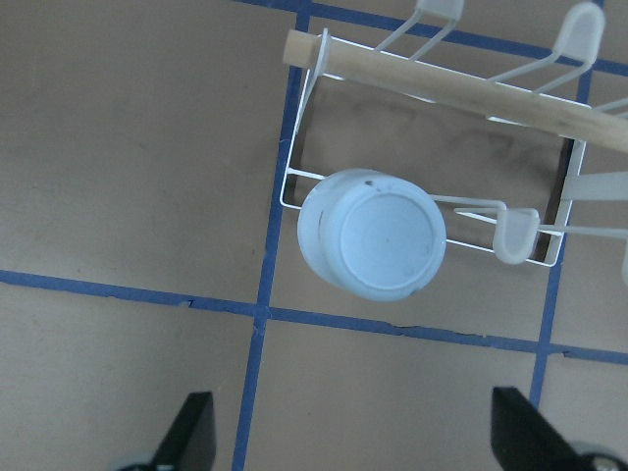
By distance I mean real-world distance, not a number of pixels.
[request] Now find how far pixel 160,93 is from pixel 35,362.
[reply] 0.228 m
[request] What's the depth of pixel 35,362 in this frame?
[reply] 0.352 m
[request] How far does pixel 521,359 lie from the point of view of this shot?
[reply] 0.381 m
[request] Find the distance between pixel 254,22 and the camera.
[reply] 0.346 m
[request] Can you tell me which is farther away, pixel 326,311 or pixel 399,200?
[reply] pixel 326,311
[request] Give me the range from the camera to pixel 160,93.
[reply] 0.345 m
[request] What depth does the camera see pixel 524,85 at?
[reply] 0.364 m
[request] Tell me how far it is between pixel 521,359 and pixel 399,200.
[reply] 0.251 m
